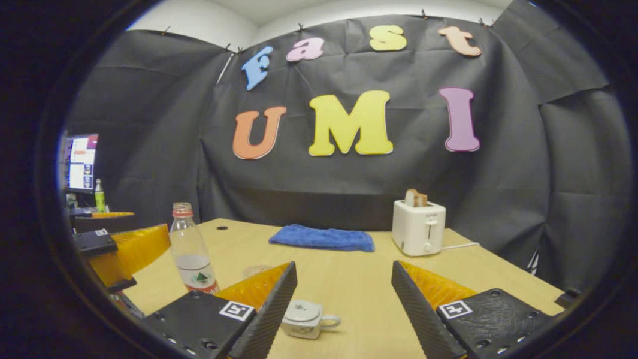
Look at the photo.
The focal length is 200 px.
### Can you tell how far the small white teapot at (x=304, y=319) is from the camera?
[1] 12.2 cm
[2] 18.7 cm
2

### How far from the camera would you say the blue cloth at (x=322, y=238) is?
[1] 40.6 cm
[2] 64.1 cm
2

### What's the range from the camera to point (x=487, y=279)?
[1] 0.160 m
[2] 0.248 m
2

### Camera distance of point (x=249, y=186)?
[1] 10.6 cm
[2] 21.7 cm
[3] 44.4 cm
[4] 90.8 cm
4

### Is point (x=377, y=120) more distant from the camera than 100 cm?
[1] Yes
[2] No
2

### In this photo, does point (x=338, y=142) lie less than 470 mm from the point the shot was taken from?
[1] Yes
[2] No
2

